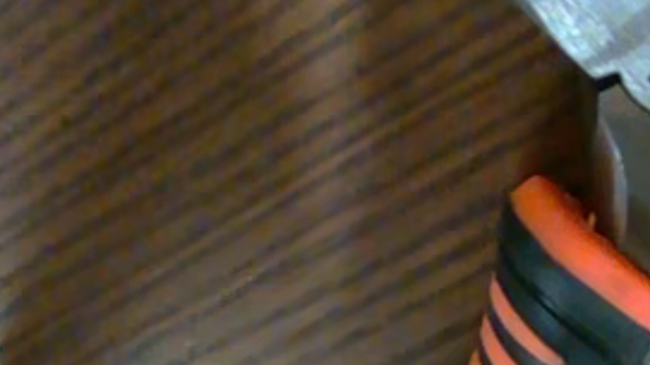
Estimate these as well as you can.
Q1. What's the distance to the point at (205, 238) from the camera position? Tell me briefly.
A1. The point at (205, 238) sits 0.090 meters from the camera.

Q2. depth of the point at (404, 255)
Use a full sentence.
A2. In this image, the depth of the point at (404, 255) is roughly 0.090 meters.

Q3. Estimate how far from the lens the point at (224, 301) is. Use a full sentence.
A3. From the viewpoint of this photo, the point at (224, 301) is 0.093 meters away.

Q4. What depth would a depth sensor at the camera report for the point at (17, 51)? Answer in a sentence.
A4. The camera's distance to the point at (17, 51) comes out to 0.084 meters.

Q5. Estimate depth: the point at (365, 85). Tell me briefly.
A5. The scene depth at the point at (365, 85) is 0.082 meters.

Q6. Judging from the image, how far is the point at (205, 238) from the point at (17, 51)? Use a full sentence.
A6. In the real scene, the point at (205, 238) and the point at (17, 51) are separated by 0.028 meters, point to point.

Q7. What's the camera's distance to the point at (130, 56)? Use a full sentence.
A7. The point at (130, 56) lies at roughly 0.083 meters from the camera.

